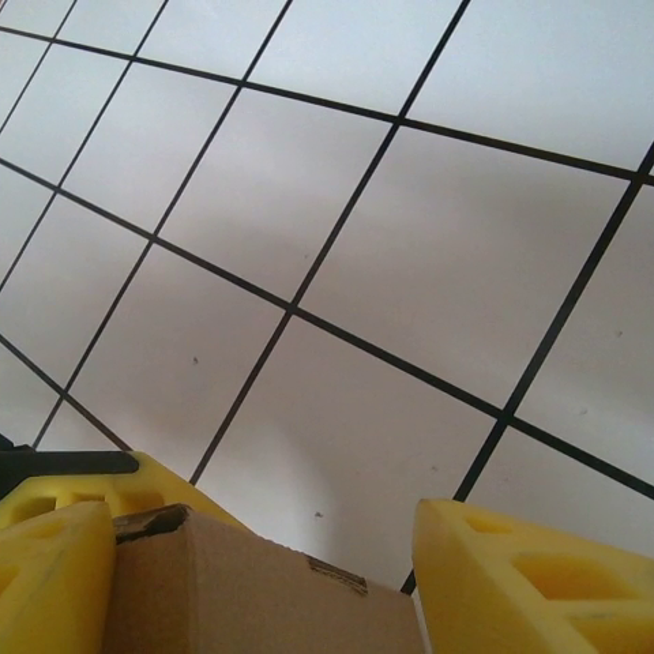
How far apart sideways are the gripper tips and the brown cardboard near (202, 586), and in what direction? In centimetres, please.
left: 1.0 centimetres
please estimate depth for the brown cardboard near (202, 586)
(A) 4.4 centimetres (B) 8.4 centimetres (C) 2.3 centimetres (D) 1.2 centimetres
B
